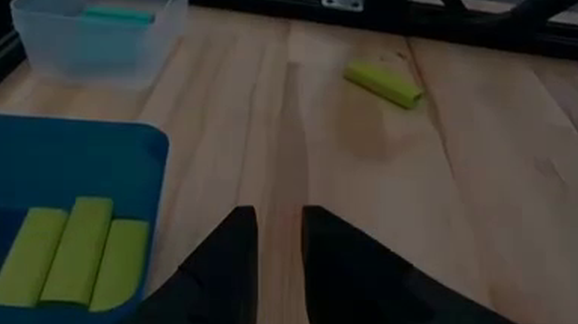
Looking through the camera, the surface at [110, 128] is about 27.0 centimetres away.
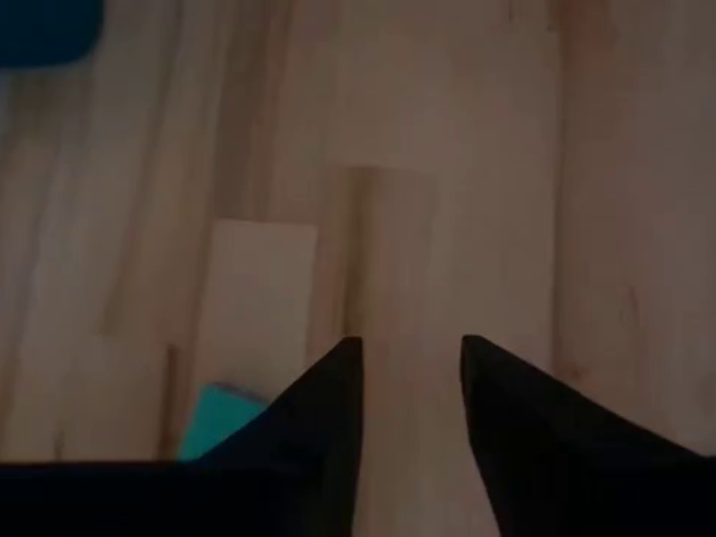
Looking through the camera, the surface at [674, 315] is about 17.7 centimetres away.
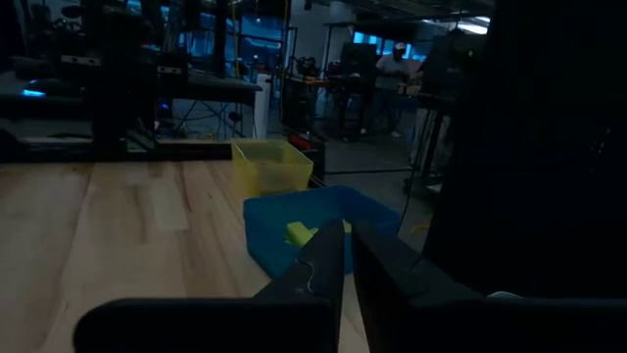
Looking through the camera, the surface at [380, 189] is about 308.2 centimetres away.
